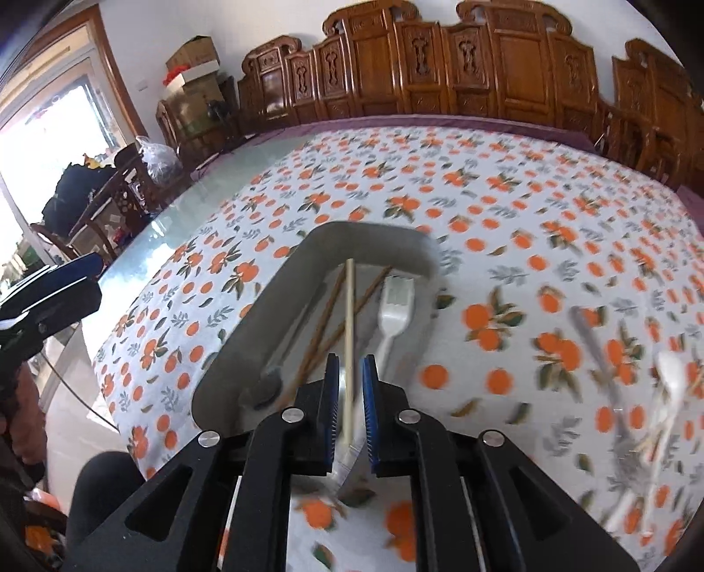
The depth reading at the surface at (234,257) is 357 mm.
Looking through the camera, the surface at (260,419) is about 193 mm away.
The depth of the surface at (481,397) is 168 mm.
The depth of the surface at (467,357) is 190 mm.
